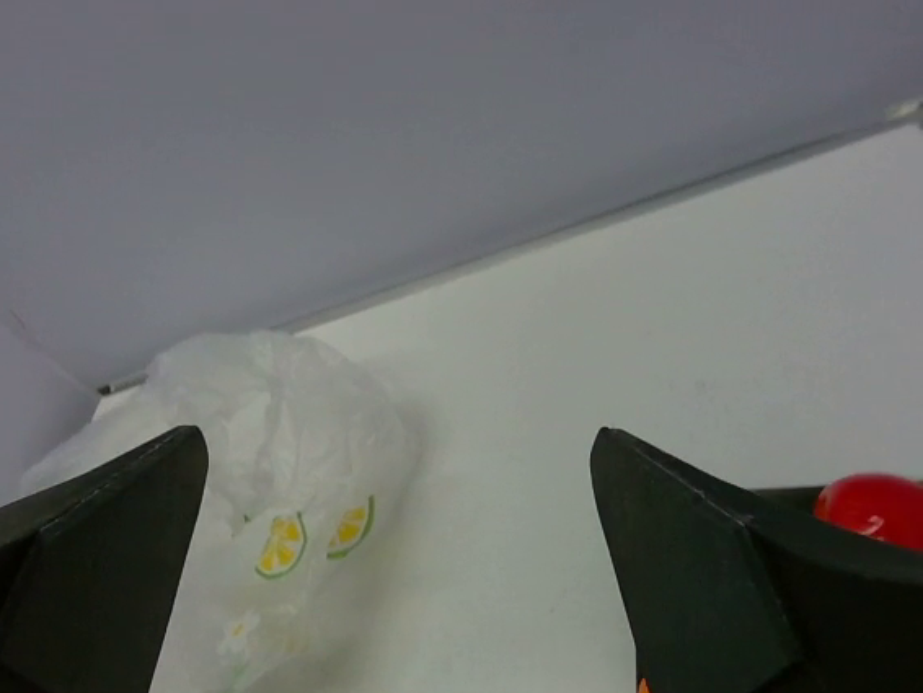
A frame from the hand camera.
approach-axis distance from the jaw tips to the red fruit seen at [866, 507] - 0.057 metres.
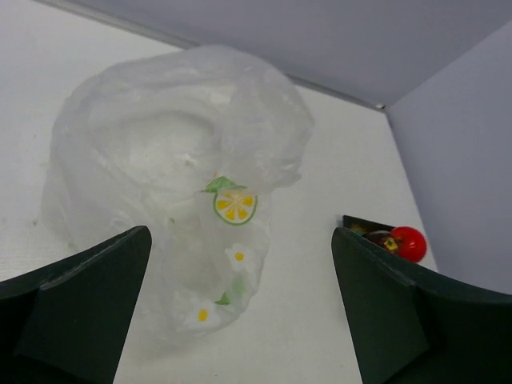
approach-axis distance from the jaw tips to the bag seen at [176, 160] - 0.294 metres.
